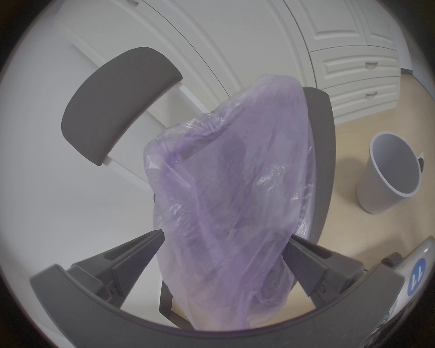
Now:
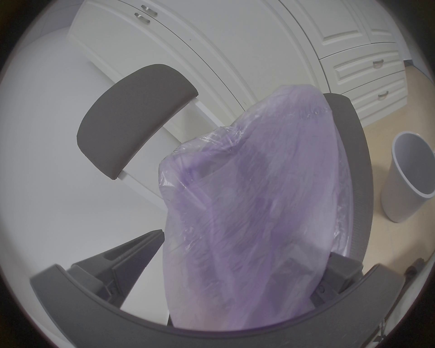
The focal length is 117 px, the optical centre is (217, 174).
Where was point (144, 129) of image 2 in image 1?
[128, 114]
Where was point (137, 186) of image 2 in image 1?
[122, 171]
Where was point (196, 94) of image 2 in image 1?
[181, 78]
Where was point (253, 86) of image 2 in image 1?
[240, 72]
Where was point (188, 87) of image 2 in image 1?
[173, 71]
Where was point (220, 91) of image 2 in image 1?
[205, 76]
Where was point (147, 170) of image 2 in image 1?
[130, 156]
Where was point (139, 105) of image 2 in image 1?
[123, 90]
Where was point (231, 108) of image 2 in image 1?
[217, 93]
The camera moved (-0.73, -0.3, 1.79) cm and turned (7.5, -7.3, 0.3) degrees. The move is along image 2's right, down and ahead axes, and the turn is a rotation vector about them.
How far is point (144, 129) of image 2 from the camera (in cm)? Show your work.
Match in image 1: (128, 114)
Lens distortion: too large to triangulate
Depth ≈ 26.9 cm
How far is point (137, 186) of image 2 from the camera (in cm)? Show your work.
Match in image 1: (122, 171)
Lens distortion: too large to triangulate
Depth ≈ 28.4 cm
